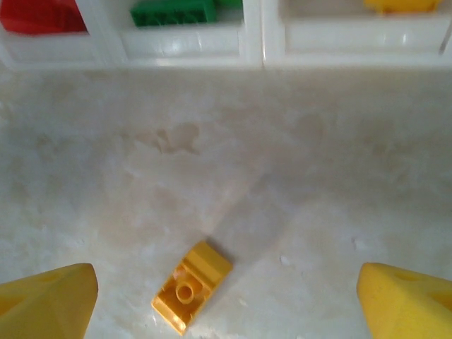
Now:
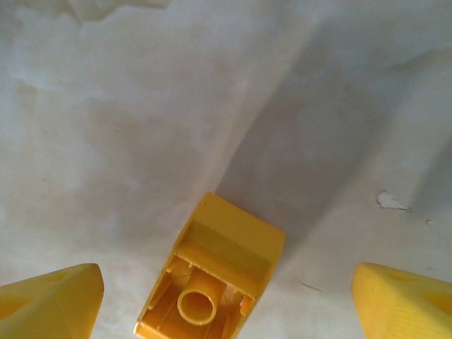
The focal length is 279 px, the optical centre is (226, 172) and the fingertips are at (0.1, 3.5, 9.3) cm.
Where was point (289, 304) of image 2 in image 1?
[232, 309]
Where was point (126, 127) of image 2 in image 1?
[170, 202]
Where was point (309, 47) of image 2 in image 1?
[257, 183]
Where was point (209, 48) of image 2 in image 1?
[214, 174]
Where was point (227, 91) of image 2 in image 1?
[219, 195]
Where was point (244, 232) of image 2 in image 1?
[213, 260]
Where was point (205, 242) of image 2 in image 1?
[195, 262]
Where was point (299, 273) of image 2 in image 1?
[239, 291]
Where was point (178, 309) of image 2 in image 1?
[175, 292]
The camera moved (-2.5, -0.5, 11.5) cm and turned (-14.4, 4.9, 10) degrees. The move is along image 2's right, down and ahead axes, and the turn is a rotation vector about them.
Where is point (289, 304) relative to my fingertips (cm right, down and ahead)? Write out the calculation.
Same point in image 1: (232, 309)
Lens distortion: small
Corrected for the turn = (232, 309) rotated by (14.4, -4.9, -10) degrees = (225, 229)
Parallax in y = 229 − 304 = -75 px
Pixels from centre = 229 − 172 = 57 px
Depth = (focal length × move down − pixels from centre × move ahead) / parallax = (279 × (-0.5) − 57 × 11.5) / (-75) = (-139.5 − 655.5) / (-75) = -795 / (-75) = 10.6 cm
Right of the camera = (x − centre x) × depth / focal length = (289 − 226) × 10.6 / 279 = 2.4 cm
Down from the camera = (y − centre y) × depth / focal length = (304 − 172) × 10.6 / 279 = 5.0 cm
Offset = (right, down, depth) − fingertips = (2.4, 5.0, 10.6) − (0.1, 3.5, 9.3) = (2.3, 1.5, 1.3) cm
Would the fingertips close on that exact spot? no
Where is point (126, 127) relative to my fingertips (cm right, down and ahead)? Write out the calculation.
Same point in image 1: (170, 202)
Lens distortion: small, but there's too little parallax to triangulate reliably
Depth ≈ 10.9 cm
Right of the camera = (x − centre x) × depth / focal length = (126 − 226) × 10.9 / 279 = -3.9 cm
Down from the camera = (y − centre y) × depth / focal length = (127 − 172) × 10.9 / 279 = -1.8 cm
Offset = (right, down, depth) − fingertips = (-3.9, -1.8, 10.9) − (0.1, 3.5, 9.3) = (-4.0, -5.3, 1.6) cm
Would the fingertips close on that exact spot? no
